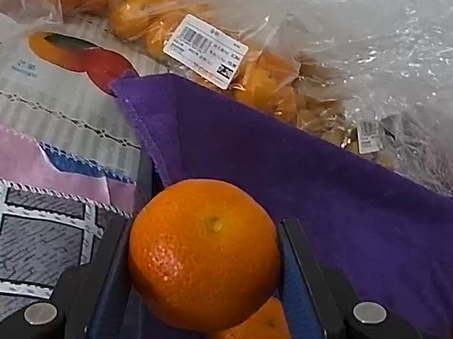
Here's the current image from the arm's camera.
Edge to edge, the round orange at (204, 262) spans 3.8 cm.
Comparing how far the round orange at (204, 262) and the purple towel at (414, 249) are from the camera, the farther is the purple towel.
